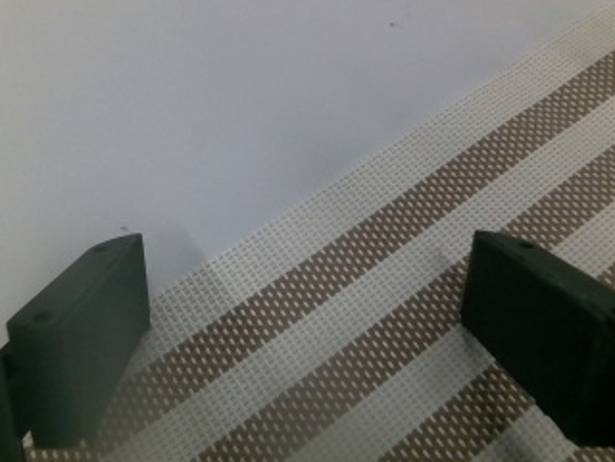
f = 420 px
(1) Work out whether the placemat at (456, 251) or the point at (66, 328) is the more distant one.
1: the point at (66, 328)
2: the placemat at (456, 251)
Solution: 2: the placemat at (456, 251)
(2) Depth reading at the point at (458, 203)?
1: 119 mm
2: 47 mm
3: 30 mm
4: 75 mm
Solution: 1: 119 mm
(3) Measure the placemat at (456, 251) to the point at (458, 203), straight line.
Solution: 14 mm
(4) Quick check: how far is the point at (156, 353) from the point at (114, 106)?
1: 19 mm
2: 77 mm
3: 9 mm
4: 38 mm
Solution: 2: 77 mm
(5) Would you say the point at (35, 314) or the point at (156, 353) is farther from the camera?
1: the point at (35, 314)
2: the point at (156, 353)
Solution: 2: the point at (156, 353)
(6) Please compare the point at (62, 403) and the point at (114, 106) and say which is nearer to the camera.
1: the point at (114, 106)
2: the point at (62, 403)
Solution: 2: the point at (62, 403)
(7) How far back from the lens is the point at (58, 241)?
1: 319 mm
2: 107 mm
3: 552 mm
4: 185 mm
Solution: 2: 107 mm
